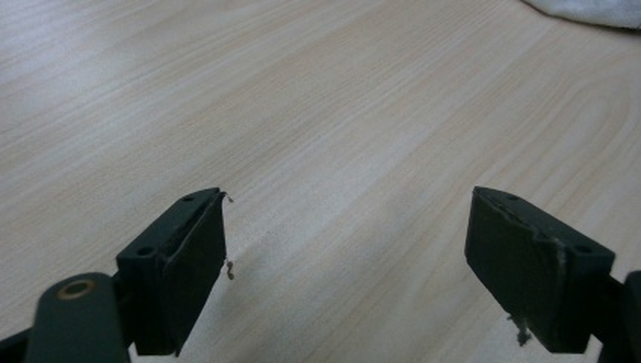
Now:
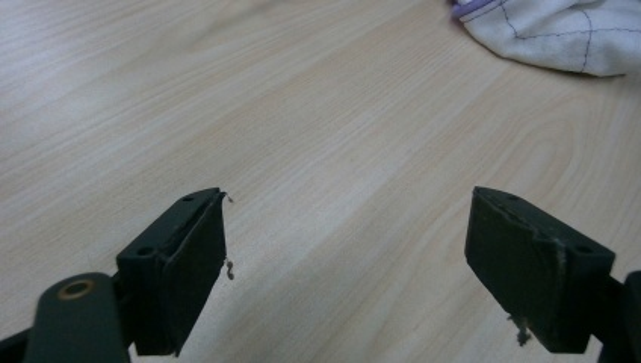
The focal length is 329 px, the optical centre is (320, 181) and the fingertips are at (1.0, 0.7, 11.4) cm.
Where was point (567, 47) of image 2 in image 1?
[623, 0]
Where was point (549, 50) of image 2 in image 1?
[603, 4]
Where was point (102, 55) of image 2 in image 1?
[126, 17]
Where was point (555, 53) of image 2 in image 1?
[610, 7]
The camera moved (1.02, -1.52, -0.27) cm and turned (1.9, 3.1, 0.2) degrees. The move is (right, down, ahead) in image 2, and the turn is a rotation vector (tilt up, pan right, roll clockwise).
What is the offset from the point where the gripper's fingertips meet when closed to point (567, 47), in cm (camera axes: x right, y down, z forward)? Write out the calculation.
Match in image 1: (623, 0)
Lens distortion: small
With the camera's turn undone = (623, 0) rotated by (-1.9, -3.1, -0.2) degrees = (586, 21)
Disparity in y = 21 - 47 = -26 px
Pixels from centre = 21 - 181 = -160 px
Depth = (focal length * move down - pixels from centre * move ahead) / disparity = (329 * (-1.52) - (-160) * (-0.27)) / (-26) = (-500.08 - 43.2) / (-26) = -543.28 / (-26) = 20.9 cm
Right of the camera ~ 15.9 cm
Down from the camera ~ -8.6 cm
Offset = (right, down, depth) - fingertips = (15.9, -8.6, 20.9) - (1.0, 0.7, 11.4) = (14.9, -9.3, 9.5) cm
Between the fingers? no
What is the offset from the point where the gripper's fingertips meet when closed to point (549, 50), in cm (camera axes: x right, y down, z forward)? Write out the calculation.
Match in image 1: (603, 4)
Lens distortion: small
With the camera's turn undone = (603, 4) rotated by (-1.9, -3.1, -0.2) degrees = (569, 24)
Disparity in y = 24 - 50 = -26 px
Pixels from centre = 24 - 181 = -157 px
Depth = (focal length * move down - pixels from centre * move ahead) / disparity = (329 * (-1.52) - (-157) * (-0.27)) / (-26) = (-500.08 - 42.39) / (-26) = -542.47 / (-26) = 20.9 cm
Right of the camera ~ 14.7 cm
Down from the camera ~ -8.4 cm
Offset = (right, down, depth) - fingertips = (14.7, -8.4, 20.9) - (1.0, 0.7, 11.4) = (13.7, -9.1, 9.5) cm
Between the fingers? no
